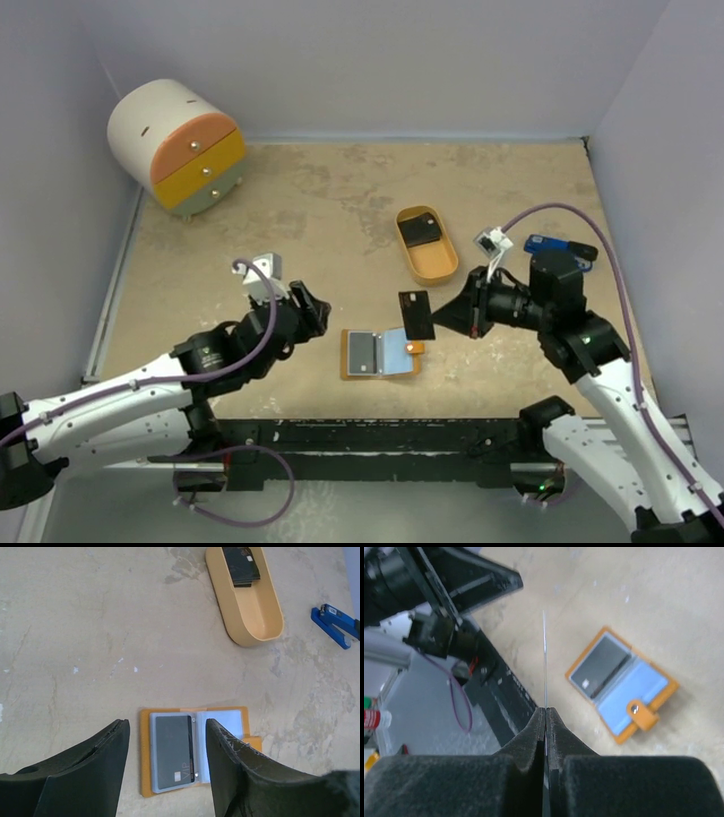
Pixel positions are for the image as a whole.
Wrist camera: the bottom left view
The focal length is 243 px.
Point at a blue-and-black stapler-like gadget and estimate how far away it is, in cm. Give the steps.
Pixel: (341, 626)
Edges: (332, 638), (347, 616)
Apparent size = sqrt((347 - 332)**2 + (638 - 616)**2) = 27 px
Physical size ~ 5.8 cm
Depth = focal length * physical size / apparent size = 243 * 5.8 / 27 = 52.2 cm
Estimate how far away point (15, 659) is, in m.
0.242
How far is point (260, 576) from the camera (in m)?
0.421
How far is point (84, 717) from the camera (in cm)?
26.7
